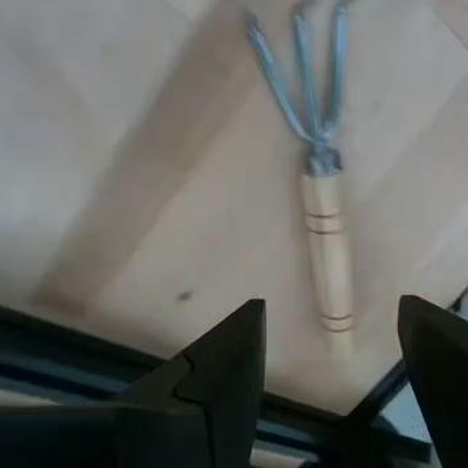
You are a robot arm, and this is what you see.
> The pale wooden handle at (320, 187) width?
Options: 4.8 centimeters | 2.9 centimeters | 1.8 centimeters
1.8 centimeters
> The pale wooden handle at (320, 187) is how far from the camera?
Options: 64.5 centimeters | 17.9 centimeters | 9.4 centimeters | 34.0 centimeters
17.9 centimeters
